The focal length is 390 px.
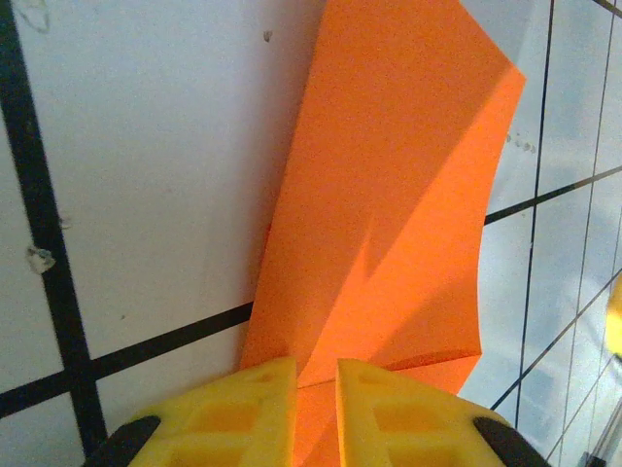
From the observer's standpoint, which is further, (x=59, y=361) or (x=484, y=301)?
(x=484, y=301)

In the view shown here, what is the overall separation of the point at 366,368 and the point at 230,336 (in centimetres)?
3.0

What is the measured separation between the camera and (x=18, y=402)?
0.059 meters

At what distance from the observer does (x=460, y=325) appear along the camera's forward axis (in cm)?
13.9

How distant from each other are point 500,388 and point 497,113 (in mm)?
140

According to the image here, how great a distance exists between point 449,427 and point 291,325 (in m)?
0.040

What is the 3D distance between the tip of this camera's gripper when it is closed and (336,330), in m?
0.013

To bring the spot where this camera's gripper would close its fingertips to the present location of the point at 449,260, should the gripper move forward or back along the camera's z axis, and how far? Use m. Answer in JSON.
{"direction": "forward", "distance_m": 0.036}

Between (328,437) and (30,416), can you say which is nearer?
(30,416)

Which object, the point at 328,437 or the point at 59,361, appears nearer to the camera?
the point at 59,361

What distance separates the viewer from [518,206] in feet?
0.576

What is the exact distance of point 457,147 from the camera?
119 mm

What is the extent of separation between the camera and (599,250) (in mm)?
292

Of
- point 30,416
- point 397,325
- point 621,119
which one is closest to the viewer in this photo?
point 30,416

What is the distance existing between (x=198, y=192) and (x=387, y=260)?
0.058 meters

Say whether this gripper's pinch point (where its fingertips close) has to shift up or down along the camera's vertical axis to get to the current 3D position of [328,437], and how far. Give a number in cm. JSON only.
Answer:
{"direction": "down", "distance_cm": 2.0}

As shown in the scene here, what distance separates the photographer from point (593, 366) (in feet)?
1.119

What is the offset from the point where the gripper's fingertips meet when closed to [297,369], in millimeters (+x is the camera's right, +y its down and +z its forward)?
(-4, -2, 0)

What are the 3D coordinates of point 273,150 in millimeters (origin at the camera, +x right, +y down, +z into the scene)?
(-8, -18, 83)

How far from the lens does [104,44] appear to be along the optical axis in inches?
2.34

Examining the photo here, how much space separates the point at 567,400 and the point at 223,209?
336 millimetres

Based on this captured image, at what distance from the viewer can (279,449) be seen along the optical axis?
5.6cm

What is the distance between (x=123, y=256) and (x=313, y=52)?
5.9 cm

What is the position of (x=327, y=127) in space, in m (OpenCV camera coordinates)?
(0.004, -0.024, 0.087)

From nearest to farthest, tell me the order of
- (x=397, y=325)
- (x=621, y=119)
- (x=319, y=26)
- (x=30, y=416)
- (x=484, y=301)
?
(x=30, y=416) < (x=319, y=26) < (x=397, y=325) < (x=484, y=301) < (x=621, y=119)

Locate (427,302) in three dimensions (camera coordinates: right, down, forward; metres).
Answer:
(0.039, 0.022, 0.126)

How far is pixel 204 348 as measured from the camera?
7.9cm
